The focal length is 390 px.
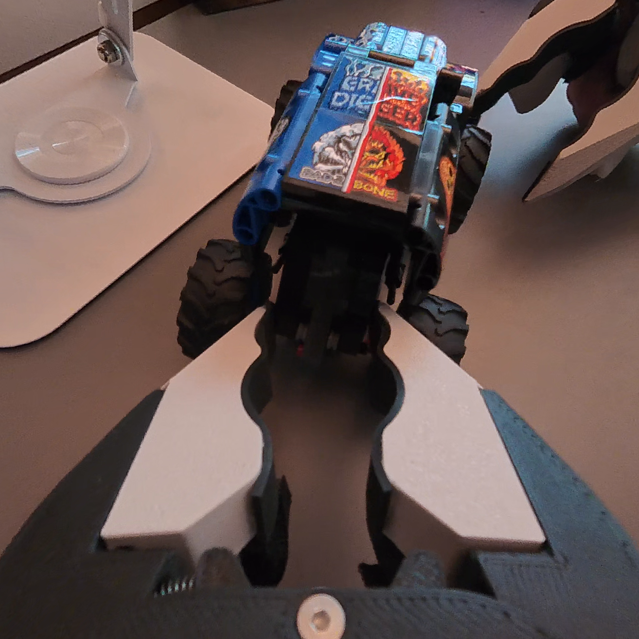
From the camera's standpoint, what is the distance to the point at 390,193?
4.13 inches

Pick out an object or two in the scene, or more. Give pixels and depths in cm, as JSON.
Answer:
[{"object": "grey table", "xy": [615, 388], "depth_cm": 20.3}]

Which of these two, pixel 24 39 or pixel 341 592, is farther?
pixel 24 39

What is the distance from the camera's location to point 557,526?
61 mm

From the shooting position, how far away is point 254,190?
0.107 m

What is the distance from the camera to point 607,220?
10.34 inches

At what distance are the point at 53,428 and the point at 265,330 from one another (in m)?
0.124

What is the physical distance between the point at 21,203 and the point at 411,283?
22.7cm

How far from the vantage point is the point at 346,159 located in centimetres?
11.0

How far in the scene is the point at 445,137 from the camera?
125 mm

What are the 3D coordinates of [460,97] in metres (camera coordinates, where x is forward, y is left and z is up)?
(0.146, -0.050, 0.078)

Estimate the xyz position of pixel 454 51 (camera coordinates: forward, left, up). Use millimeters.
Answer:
(342, -113, 219)

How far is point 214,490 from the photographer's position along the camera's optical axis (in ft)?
0.221

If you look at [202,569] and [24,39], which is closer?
[202,569]

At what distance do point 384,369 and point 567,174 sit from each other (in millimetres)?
184

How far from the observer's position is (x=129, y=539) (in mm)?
60

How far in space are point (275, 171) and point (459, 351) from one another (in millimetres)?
90
